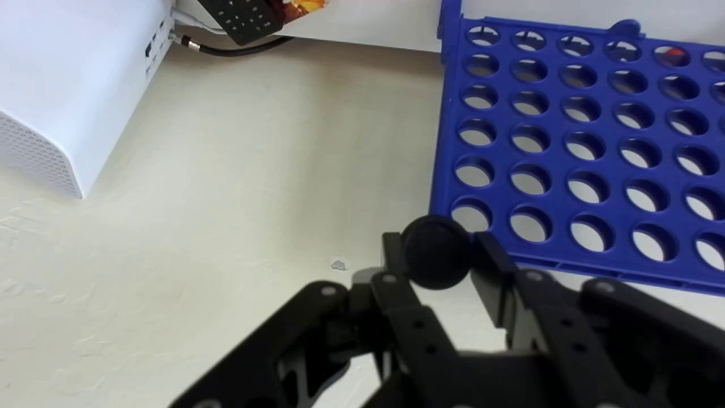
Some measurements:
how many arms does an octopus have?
eight arms

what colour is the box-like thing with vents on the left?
it's white.

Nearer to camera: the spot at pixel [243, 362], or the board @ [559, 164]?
the spot at pixel [243, 362]

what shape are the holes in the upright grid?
the holes are round.

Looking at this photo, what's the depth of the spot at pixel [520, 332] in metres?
0.117 m

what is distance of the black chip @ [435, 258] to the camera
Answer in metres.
0.170 m

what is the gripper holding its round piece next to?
it's next to the blue grid with holes.

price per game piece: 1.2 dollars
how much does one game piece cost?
one game piece costs 1.2 dollars.

